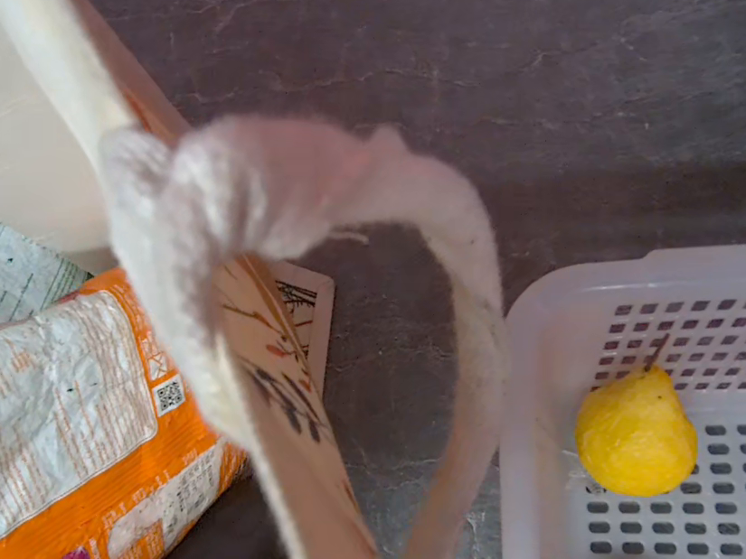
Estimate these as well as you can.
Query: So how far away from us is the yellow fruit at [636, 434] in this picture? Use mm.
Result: approximately 276 mm
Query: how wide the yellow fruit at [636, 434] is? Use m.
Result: approximately 0.049 m
